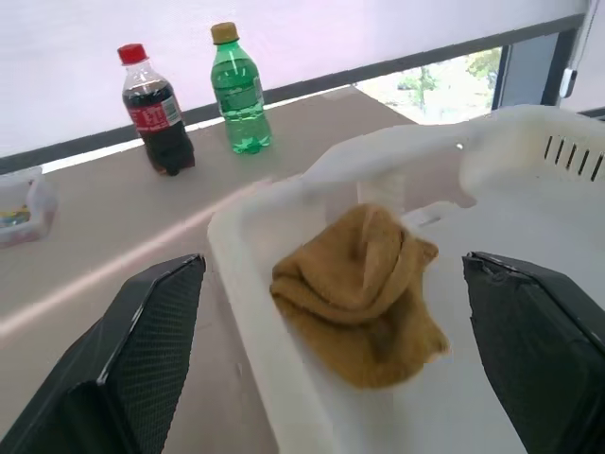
How far off is the spot at (550, 176) from whoever took this picture? Reply in plain English.

Looking through the camera, the spot at (550, 176) is about 306mm away.

How far off is the spot at (374, 333) from whoever took this picture? Reply in plain English.

Looking through the camera, the spot at (374, 333) is about 213mm away.

How far off is the spot at (41, 148) from whoever took this picture? Reply in plain English.

Looking through the camera, the spot at (41, 148) is about 668mm away.

